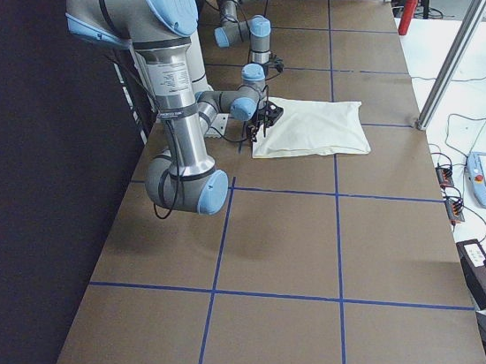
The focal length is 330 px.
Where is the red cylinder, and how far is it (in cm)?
(409, 11), 197.4 cm
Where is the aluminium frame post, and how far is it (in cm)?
(461, 46), 111.3 cm
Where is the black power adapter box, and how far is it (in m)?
(484, 291), 1.070 m
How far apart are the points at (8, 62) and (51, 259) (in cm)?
51.2
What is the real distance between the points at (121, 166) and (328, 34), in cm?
139.1
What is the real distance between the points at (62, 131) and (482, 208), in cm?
150.7
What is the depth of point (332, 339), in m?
0.94
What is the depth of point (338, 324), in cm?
96.5
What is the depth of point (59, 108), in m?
0.89
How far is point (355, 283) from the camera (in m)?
1.04
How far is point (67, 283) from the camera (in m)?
0.99
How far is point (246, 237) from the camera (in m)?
1.13
